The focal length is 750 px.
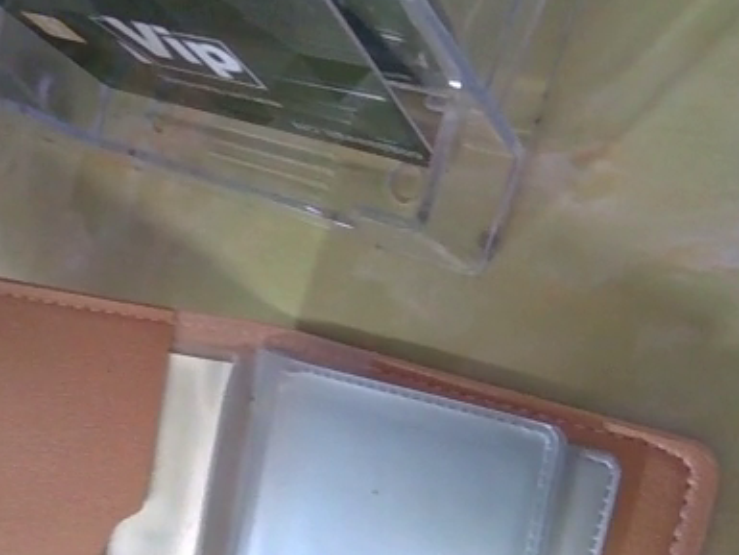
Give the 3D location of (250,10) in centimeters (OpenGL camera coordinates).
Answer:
(-1.6, 3.5, -10.1)

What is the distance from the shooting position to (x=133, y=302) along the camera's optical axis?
6.04 inches

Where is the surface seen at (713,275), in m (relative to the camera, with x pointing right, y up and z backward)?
(0.052, 0.000, -0.116)

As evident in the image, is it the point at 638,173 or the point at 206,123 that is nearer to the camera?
the point at 638,173

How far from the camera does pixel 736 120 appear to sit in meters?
0.116

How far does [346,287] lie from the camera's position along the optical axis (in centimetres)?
14.4

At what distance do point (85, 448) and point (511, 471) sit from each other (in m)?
0.086

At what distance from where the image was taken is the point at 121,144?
17.0cm

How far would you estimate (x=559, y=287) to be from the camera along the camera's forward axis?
4.97 inches

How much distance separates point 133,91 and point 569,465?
0.390 feet

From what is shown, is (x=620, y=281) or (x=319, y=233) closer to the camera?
(x=620, y=281)

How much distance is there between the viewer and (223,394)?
6.13 inches

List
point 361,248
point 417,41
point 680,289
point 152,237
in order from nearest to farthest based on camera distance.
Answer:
1. point 417,41
2. point 680,289
3. point 361,248
4. point 152,237

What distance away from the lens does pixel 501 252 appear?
131 millimetres

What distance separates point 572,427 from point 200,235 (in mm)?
86

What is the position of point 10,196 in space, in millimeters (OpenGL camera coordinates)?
(-93, 21, -190)

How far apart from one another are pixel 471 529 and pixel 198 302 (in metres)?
0.074

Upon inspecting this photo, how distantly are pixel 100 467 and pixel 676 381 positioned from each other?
11.2 centimetres

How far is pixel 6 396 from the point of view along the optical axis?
0.147 m

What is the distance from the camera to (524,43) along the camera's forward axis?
130mm

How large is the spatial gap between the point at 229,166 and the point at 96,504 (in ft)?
0.251

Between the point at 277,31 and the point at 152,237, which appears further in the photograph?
the point at 152,237

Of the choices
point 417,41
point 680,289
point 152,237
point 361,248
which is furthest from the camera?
point 152,237
